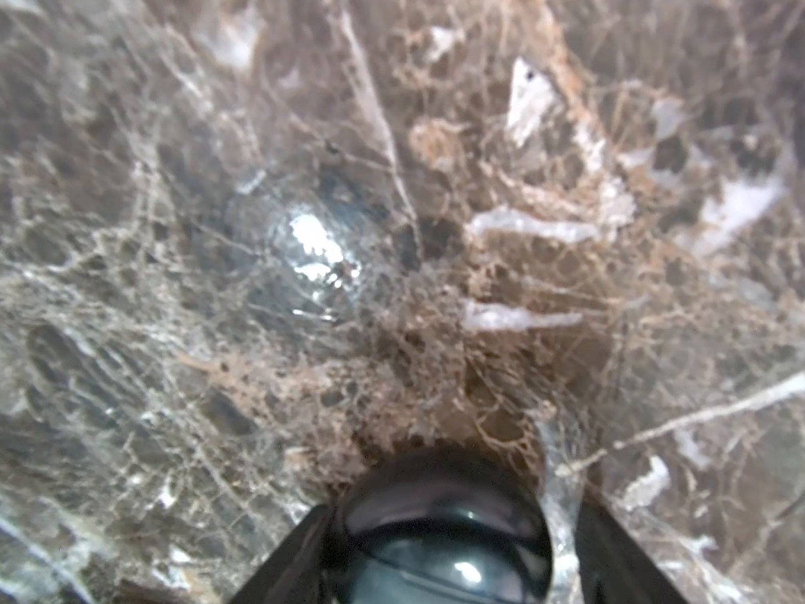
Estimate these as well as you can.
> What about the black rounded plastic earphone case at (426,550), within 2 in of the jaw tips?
Yes.
